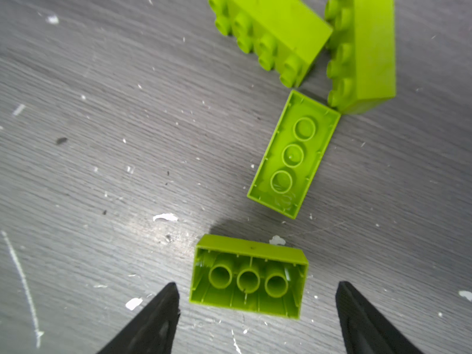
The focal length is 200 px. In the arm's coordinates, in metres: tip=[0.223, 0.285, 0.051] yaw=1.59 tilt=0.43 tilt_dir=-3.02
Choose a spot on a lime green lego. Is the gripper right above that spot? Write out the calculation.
Lime green lego: at (278, 28)
Where the gripper would land: (259, 271)
Error right in the image ≈ 0.010 m
Error up in the image ≈ 0.118 m
Image right, in the arm's axes = (cos(yaw), sin(yaw)) = (cos(1.59), sin(1.59)) = (-0.019, 1.000)
Image up, in the arm's axes = (-sin(yaw), cos(yaw)) = (-1.000, -0.019)
Move = error right · image right + error up · image up = 0.010 · (-0.019, 1.000) + 0.118 · (-1.000, -0.019) = (-0.118, 0.008) m
New position = tip + move = (0.223, 0.285) + (-0.118, 0.008) = (0.105, 0.293) m
Length of the move = √((-0.118)² + 0.008²) = 0.118 m
Lined up (within 0.02 m)? 0.118 ≥ 0.02, so no
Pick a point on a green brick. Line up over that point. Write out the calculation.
Green brick: at (308, 122)
Where the gripper would land: (259, 271)
Error right in the image ≈ 0.030 m
Error up in the image ≈ 0.081 m
Image right, in the arm's axes = (cos(yaw), sin(yaw)) = (cos(1.59), sin(1.59)) = (-0.019, 1.000)
Image up, in the arm's axes = (-sin(yaw), cos(yaw)) = (-1.000, -0.019)
Move = error right · image right + error up · image up = 0.030 · (-0.019, 1.000) + 0.081 · (-1.000, -0.019) = (-0.082, 0.028) m
New position = tip + move = (0.223, 0.285) + (-0.082, 0.028) = (0.141, 0.313) m
Length of the move = √((-0.082)² + 0.028²) = 0.087 m
Lined up before moving (within 0.02 m)? 0.087 ≥ 0.02, so no
